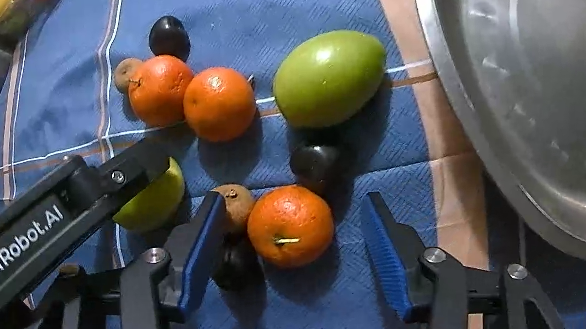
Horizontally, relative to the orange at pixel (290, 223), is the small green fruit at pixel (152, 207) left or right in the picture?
Left.
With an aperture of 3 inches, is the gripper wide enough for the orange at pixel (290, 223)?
Yes.
